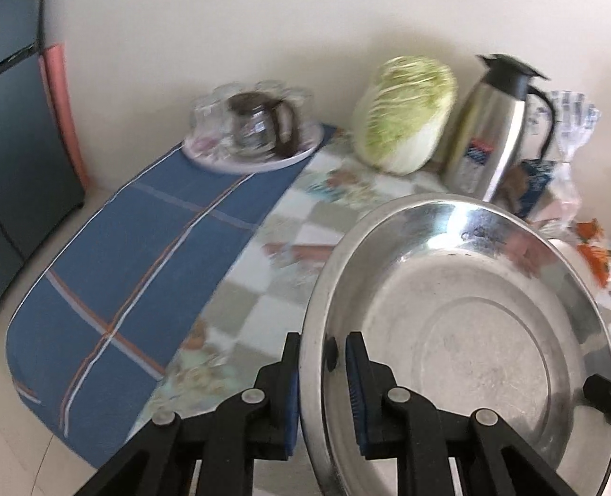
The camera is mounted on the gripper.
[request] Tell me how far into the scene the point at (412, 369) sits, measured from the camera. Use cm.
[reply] 13 centimeters
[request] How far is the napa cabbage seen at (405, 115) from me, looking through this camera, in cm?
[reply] 38 centimeters
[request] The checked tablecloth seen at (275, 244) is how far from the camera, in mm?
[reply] 360 millimeters
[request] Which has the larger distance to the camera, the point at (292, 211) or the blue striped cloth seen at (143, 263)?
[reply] The point at (292, 211)
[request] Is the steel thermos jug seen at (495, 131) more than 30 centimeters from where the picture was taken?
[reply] Yes
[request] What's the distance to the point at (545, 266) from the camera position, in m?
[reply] 0.16 meters
